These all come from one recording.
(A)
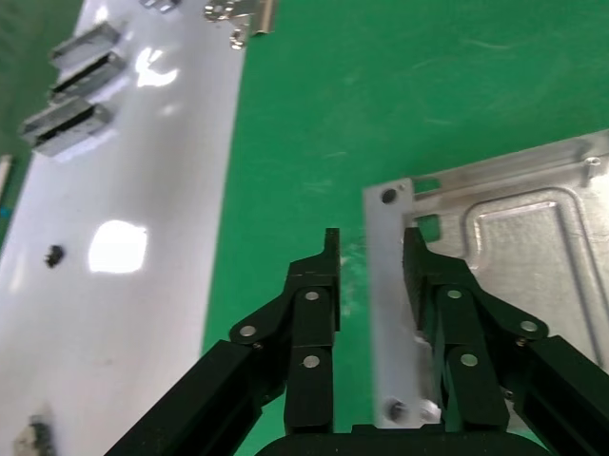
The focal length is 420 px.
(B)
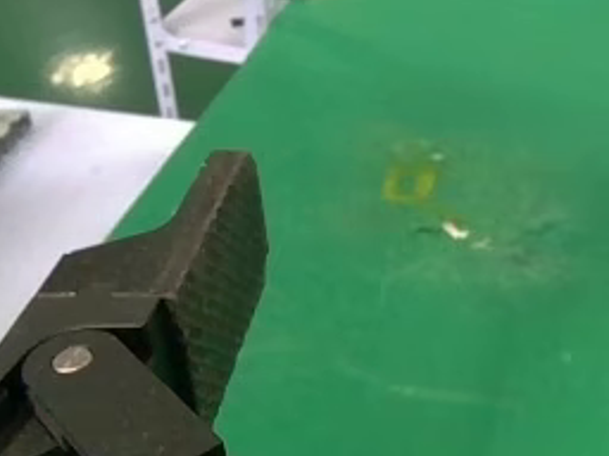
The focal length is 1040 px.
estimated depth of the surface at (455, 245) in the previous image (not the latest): 18.4 cm
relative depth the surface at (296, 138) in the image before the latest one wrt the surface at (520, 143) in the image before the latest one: 6.9 cm
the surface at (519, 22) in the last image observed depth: 79.1 cm
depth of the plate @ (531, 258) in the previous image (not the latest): 16.7 cm
